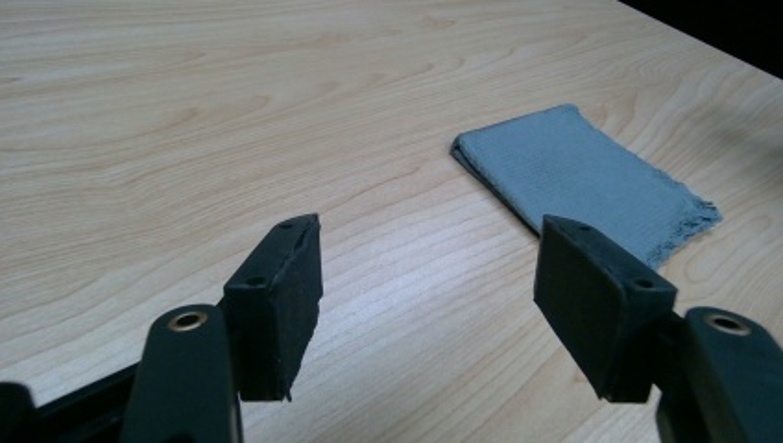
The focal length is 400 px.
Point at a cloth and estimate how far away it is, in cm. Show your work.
Location: (586, 181)
Edges: (492, 125), (671, 252)
Size in the image = sqrt((671 - 492)**2 + (252 - 125)**2) = 219 px
Actual size ~ 12.4 cm
Depth = focal length * actual size / size in the image = 400 * 12.4 / 219 = 22.6 cm
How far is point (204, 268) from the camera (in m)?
0.160
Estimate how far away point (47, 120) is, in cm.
20.0
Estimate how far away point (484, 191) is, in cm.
22.3
